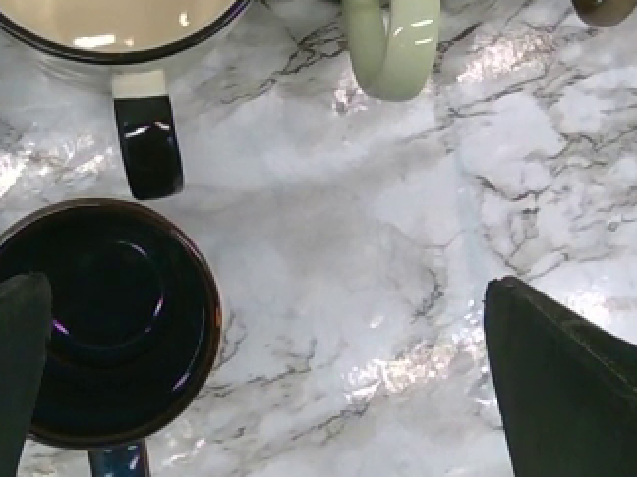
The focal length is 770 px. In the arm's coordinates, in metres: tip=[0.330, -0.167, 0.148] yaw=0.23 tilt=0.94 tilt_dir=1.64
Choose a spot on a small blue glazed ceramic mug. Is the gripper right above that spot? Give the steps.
Small blue glazed ceramic mug: at (138, 309)
Spot straight below the gripper: (205, 268)
Error right in the image ≈ -0.024 m
Error up in the image ≈ -0.012 m
Image right, in the arm's axes = (cos(yaw), sin(yaw)) = (cos(0.23), sin(0.23)) = (0.974, 0.228)
Image up, in the arm's axes = (-sin(yaw), cos(yaw)) = (-0.228, 0.974)
Move = error right × image right + error up × image up = -0.024 × (0.974, 0.228) + (-0.012) × (-0.228, 0.974) = (-0.021, -0.017) m
Goal = tip + move = (0.330, -0.167) + (-0.021, -0.017) = (0.309, -0.184) m
Distance to move = √((-0.021)² + (-0.017)²) = 0.027 m
Lined up (within 0.02 m)? 0.027 ≥ 0.02, so no
